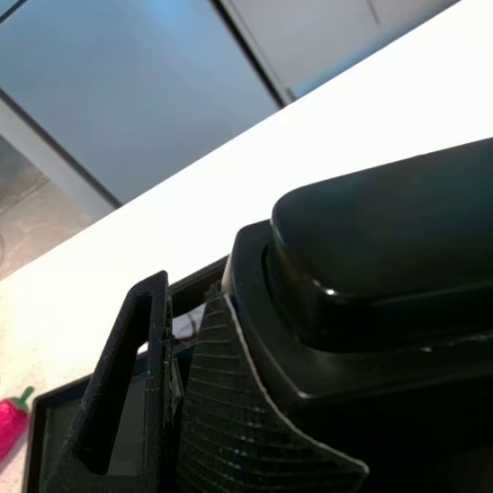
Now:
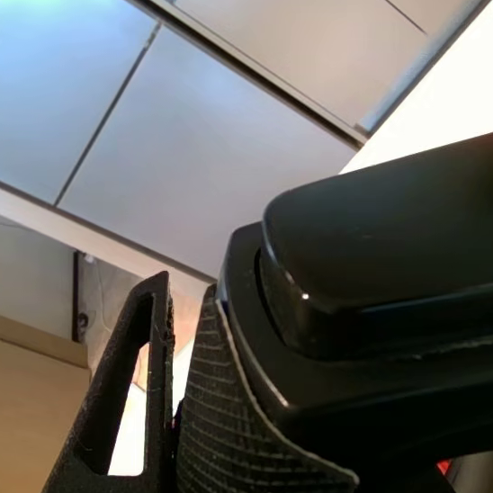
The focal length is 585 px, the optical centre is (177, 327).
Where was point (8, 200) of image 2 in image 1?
out of view
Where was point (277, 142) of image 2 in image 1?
[213, 76]
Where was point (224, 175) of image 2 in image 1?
[152, 90]
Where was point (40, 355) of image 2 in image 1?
out of view
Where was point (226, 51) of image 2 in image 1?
out of view
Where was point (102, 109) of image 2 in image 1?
out of view
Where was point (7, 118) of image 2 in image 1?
out of view
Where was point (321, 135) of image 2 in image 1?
[256, 86]
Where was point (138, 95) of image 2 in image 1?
out of view
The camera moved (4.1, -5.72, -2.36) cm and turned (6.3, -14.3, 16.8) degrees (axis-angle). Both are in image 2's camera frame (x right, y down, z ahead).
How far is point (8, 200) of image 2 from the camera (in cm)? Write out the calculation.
In image 1: out of view, so can't triangulate
Depth by eye ≈ 173.0 cm
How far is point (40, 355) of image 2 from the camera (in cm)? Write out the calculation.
In image 1: out of view, so can't triangulate
Depth by eye ≈ 316.6 cm
